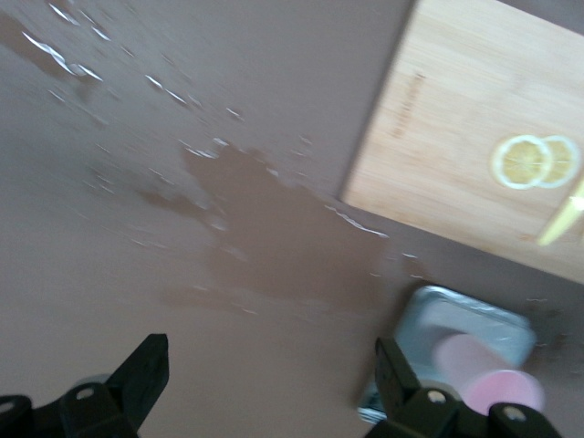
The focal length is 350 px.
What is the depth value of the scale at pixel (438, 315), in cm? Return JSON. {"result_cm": 40.4}
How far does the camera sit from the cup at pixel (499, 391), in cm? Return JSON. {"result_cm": 33.0}
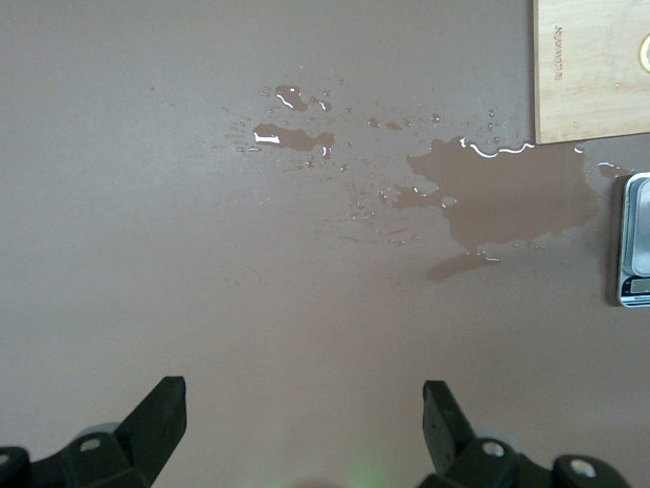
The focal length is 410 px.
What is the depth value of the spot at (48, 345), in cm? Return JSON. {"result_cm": 66.0}
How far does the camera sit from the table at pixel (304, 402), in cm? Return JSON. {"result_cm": 67.1}
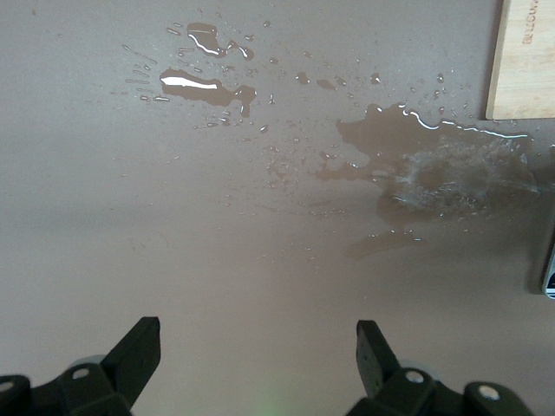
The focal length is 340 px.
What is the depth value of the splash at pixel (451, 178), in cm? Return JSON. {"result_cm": 45.4}
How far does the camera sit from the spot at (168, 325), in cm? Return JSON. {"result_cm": 52.8}
